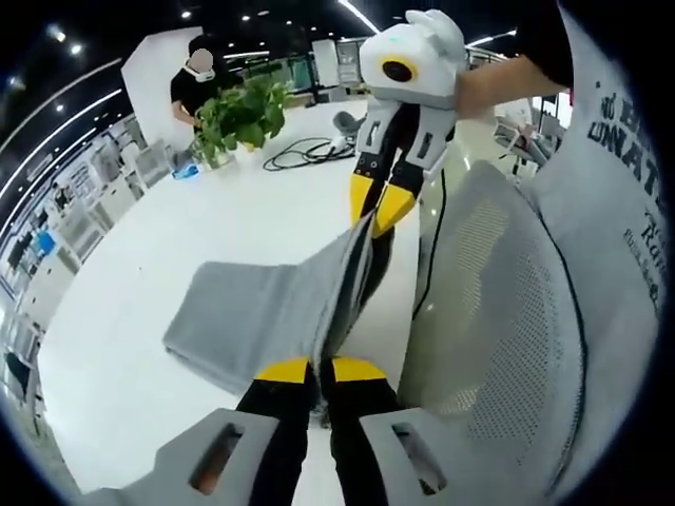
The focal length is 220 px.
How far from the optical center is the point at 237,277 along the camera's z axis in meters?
0.35

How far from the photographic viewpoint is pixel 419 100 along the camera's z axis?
143mm

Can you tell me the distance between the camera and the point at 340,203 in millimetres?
456

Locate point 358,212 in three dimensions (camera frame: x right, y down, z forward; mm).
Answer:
(24, -37, 185)

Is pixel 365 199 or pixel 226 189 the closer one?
pixel 365 199

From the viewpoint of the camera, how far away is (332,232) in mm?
400

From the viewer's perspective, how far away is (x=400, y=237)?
0.37 metres

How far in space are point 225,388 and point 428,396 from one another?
244 mm

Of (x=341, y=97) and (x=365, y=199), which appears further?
(x=341, y=97)

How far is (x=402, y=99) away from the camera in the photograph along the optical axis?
0.501ft

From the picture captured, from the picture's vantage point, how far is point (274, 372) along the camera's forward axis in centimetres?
8.8

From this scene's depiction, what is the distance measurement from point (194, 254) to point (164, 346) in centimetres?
20.9

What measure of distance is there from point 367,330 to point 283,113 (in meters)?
0.67

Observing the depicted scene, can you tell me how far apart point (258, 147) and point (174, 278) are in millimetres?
476

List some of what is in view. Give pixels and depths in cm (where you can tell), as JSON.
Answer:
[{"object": "towel", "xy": [270, 311], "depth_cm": 30.2}, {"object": "black cable", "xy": [301, 157]}, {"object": "potted plant", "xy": [240, 115], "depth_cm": 55.1}]

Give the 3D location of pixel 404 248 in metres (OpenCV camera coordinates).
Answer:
(0.123, -0.013, 0.352)

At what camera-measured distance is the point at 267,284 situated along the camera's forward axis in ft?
1.11

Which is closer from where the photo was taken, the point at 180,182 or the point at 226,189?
the point at 226,189
